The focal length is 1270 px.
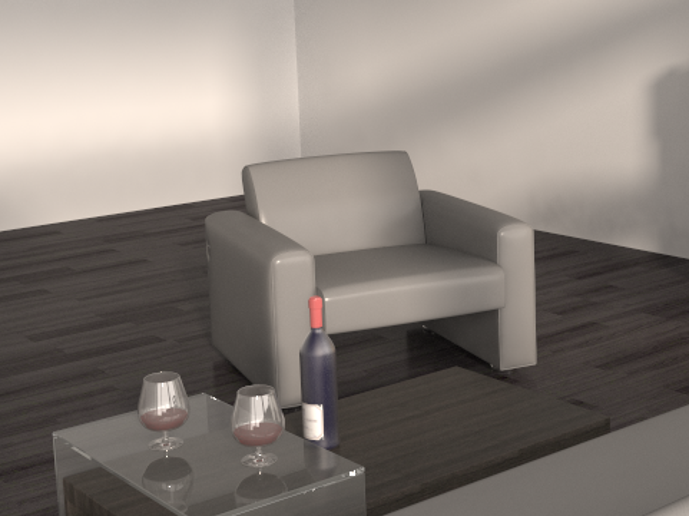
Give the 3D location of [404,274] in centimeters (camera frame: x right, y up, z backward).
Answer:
(20, -5, -413)

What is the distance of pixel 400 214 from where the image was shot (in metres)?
4.77

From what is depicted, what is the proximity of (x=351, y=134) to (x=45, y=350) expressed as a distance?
349cm

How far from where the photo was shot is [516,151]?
22.5ft

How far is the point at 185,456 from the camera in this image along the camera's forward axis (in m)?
2.84

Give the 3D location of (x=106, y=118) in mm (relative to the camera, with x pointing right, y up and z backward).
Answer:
(-1431, 847, -7733)

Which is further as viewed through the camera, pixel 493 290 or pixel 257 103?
pixel 257 103

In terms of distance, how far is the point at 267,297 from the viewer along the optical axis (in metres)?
4.04

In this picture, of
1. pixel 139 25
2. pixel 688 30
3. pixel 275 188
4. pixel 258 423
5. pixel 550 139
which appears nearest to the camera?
pixel 258 423

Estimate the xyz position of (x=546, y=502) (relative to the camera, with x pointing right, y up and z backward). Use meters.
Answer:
(0.37, -0.44, -2.32)

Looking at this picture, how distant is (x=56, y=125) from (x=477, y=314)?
390 cm

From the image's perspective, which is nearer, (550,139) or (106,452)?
(106,452)

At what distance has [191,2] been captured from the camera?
7.93m

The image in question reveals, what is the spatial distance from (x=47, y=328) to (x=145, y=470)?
2.65 metres

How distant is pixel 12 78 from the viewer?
736cm

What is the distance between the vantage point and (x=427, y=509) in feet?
7.61

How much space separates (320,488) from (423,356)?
6.69 ft

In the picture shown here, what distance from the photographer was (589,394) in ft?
13.6

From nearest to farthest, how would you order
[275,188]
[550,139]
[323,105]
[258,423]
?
1. [258,423]
2. [275,188]
3. [550,139]
4. [323,105]

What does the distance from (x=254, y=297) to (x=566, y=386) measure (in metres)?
1.08

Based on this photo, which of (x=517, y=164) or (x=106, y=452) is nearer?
(x=106, y=452)

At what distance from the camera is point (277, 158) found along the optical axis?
27.8 feet

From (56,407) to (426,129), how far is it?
3.66m
